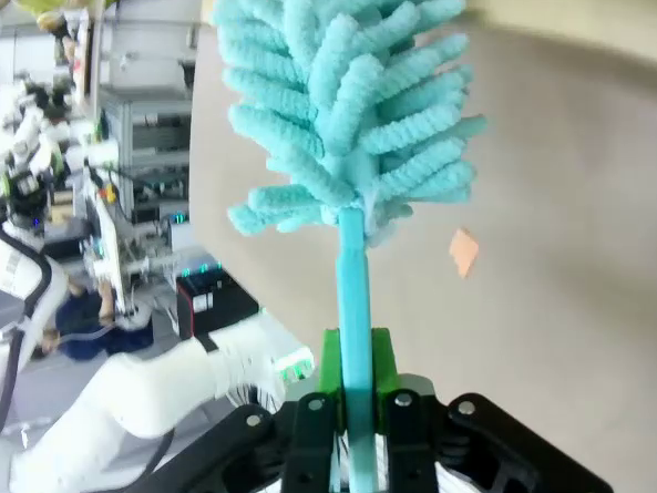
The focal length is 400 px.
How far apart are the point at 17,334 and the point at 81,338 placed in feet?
6.059

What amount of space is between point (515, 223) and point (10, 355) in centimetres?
76.5

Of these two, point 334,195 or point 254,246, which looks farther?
point 254,246

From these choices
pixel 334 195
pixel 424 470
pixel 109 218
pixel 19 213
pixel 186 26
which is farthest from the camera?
pixel 186 26

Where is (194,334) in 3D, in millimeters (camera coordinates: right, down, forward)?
(-694, 450, 1961)

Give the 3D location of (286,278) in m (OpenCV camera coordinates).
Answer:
(-0.054, 0.041, 0.512)

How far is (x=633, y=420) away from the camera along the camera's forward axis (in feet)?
0.699

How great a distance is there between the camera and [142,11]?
2.547 meters

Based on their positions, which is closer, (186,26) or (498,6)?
(498,6)

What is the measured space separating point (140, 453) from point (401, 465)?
3.346 meters

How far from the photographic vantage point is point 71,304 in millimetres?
2090

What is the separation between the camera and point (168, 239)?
2.067 meters

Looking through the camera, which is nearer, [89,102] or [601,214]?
[601,214]

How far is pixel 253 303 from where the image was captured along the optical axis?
2.166 m

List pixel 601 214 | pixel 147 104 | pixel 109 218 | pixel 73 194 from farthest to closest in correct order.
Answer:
pixel 73 194, pixel 109 218, pixel 147 104, pixel 601 214

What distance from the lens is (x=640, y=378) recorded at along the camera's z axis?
208 millimetres

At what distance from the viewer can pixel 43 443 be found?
46.6cm

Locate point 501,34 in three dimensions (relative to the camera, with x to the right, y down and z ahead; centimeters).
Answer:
(12.3, -15.3, 24.2)

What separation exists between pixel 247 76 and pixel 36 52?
5.355 meters

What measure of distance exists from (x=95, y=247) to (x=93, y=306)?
0.372 meters

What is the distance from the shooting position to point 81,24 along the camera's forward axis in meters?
1.359

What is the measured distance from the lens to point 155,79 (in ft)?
8.487

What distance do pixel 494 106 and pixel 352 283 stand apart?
21.2 centimetres
